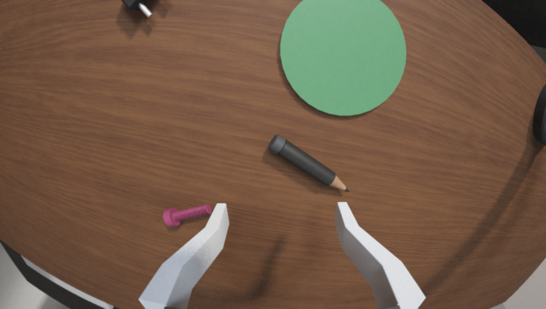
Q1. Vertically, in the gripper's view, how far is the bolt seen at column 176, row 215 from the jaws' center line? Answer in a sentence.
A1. From the hand camera's perspective, the bolt seen at column 176, row 215 is offset from the gripper centerline by 47 mm down.

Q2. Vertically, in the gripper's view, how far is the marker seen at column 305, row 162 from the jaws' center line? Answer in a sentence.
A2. From the hand camera's perspective, the marker seen at column 305, row 162 is offset from the gripper centerline by 15 mm up.

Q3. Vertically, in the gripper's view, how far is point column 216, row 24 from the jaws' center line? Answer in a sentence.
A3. From the hand camera's perspective, point column 216, row 24 is offset from the gripper centerline by 122 mm up.

